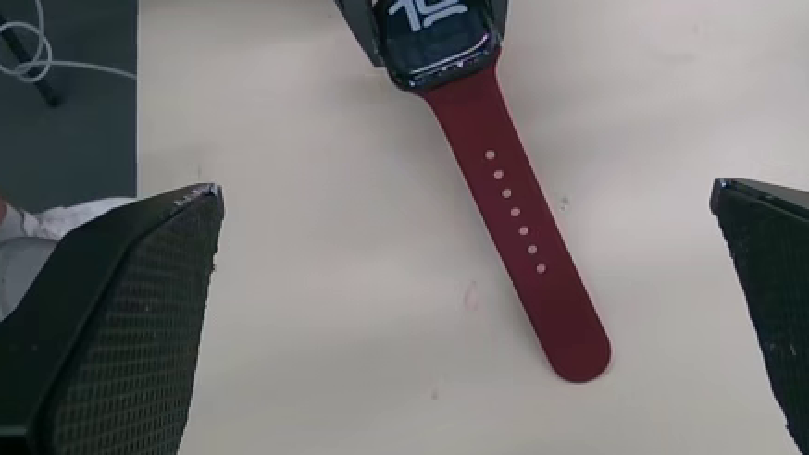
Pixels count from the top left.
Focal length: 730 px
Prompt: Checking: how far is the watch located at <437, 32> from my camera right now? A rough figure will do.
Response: 20 centimeters

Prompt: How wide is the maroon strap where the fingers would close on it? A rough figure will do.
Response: 2 centimeters

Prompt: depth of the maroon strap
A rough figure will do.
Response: 21 centimeters

